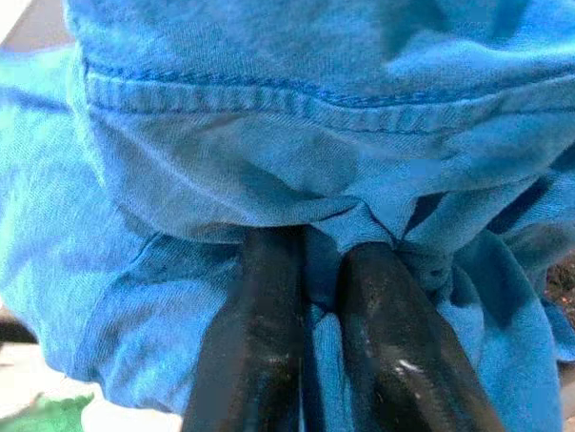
1. Can you tell me whether the point at (170, 298) or the point at (294, 302) is closer to the camera?
1) the point at (294, 302) 2) the point at (170, 298)
1) the point at (294, 302)
2. Can you tell me whether the point at (525, 280) or the point at (492, 30) is closer to the camera?
1) the point at (492, 30) 2) the point at (525, 280)
1) the point at (492, 30)
3. Can you tell me whether the point at (366, 86) or the point at (52, 352) is closer to the camera?
1) the point at (366, 86) 2) the point at (52, 352)
1) the point at (366, 86)
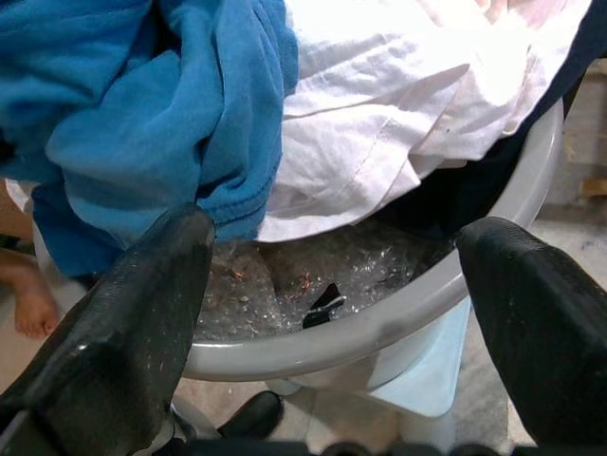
4. Can you tell me whether the point at (444, 261) or the point at (487, 192) is closer to the camera?
1) the point at (487, 192) 2) the point at (444, 261)
2) the point at (444, 261)
5. Can you tell me whether the point at (395, 28) or the point at (101, 41) is closer to the camera?
1) the point at (395, 28) 2) the point at (101, 41)
2) the point at (101, 41)
6. Can you tell me whether the point at (319, 62) or the point at (75, 163) is closer to the camera?
1) the point at (75, 163) 2) the point at (319, 62)
1) the point at (75, 163)
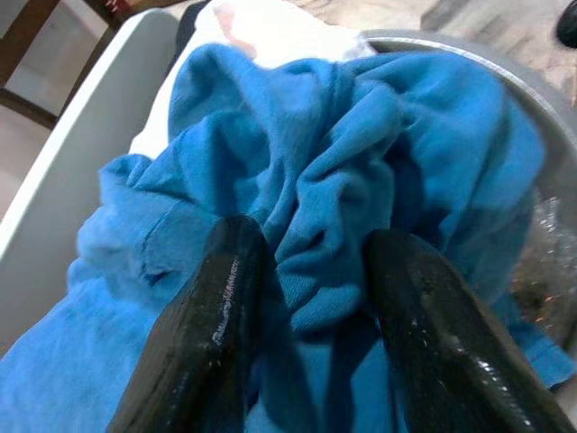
7. Can you tell me whether the point at (349, 147) or the point at (87, 368) is closer to the camera?
1) the point at (87, 368) 2) the point at (349, 147)
2) the point at (349, 147)
